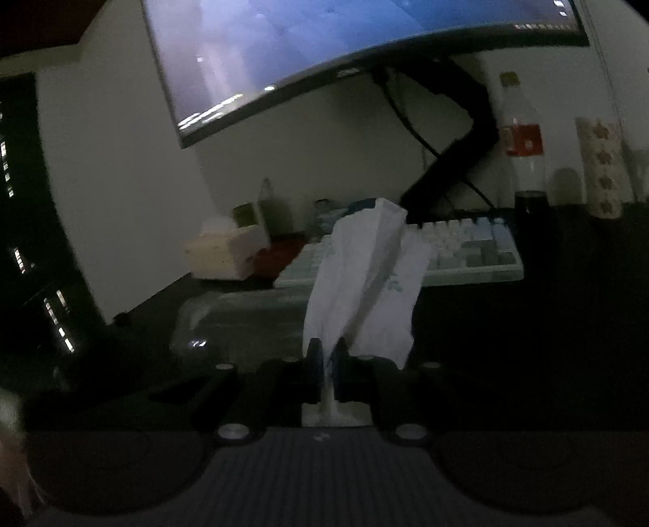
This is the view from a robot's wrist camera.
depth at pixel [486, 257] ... 29 cm.
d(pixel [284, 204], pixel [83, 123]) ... 89 cm.
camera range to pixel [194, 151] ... 71 cm.
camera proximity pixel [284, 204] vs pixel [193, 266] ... Pixel [193, 266].
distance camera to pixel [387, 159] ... 56 cm.
